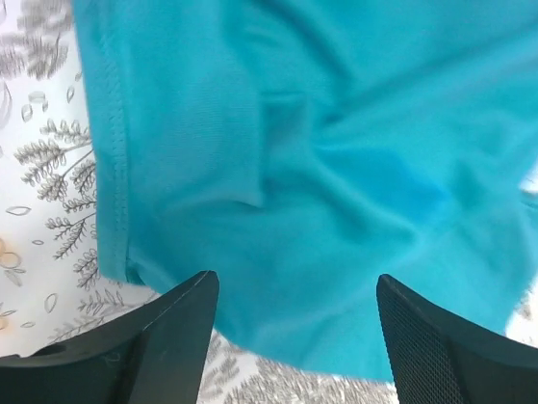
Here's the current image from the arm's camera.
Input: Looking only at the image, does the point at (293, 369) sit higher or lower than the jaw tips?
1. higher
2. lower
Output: 2
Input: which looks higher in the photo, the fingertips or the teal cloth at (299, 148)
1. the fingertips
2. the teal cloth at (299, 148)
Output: 2
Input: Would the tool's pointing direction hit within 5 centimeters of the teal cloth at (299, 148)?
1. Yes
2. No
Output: 1
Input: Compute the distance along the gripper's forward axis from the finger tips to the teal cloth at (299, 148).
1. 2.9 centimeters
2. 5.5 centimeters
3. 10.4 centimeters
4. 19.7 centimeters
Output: 2
